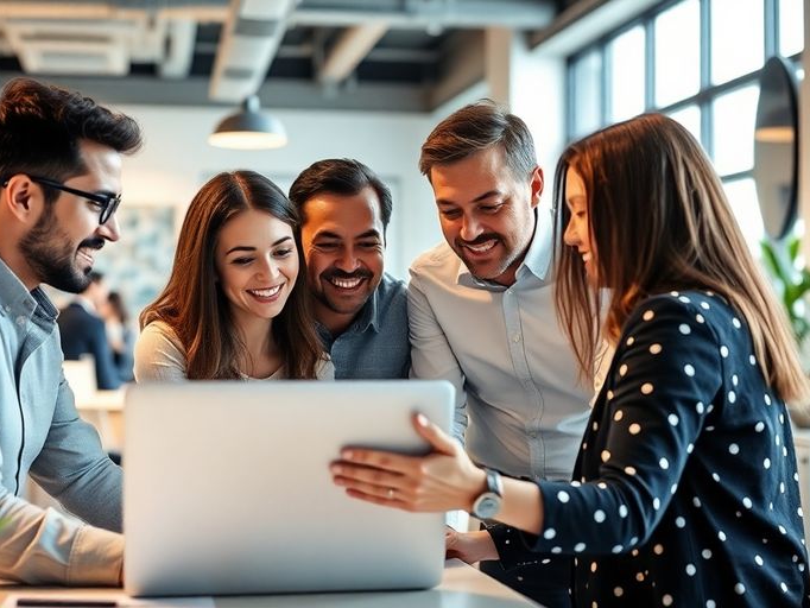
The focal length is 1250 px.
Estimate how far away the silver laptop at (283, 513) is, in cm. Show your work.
Edge pixels: (123, 515), (445, 515)
Real span: about 38.3 cm
Span in the image = 445 - 123 = 322 px
Depth = focal length * real span / span in the image = 1250 * 38.3 / 322 = 148.7 cm
